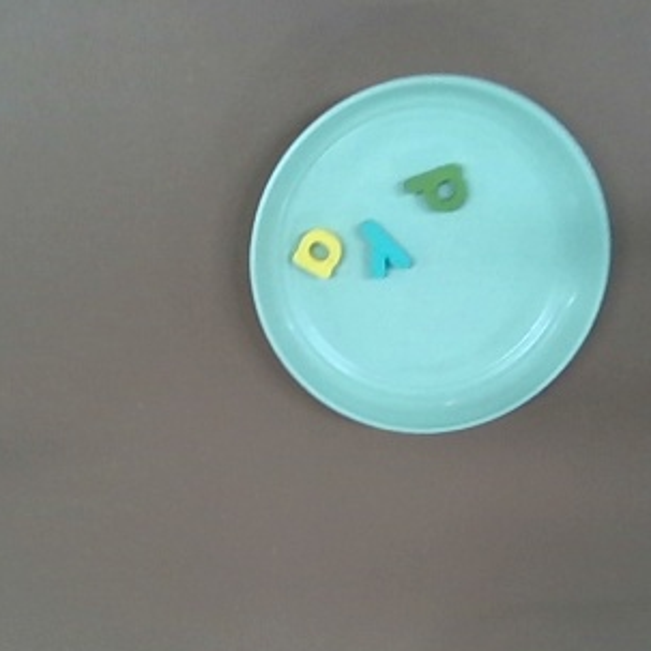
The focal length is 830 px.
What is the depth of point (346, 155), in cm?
45.5
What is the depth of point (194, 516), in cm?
55.1
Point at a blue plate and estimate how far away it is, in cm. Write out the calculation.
Position in the image: (435, 344)
Edge pixels: (301, 383), (560, 125)
Span in the image = sqrt((560 - 301)^2 + (383 - 125)^2) = 366 px
Actual span ≈ 19.9 cm
Distance from the camera = focal length * actual span / span in the image = 830 * 19.9 / 366 = 45.1 cm
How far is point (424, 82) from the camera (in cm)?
42.4
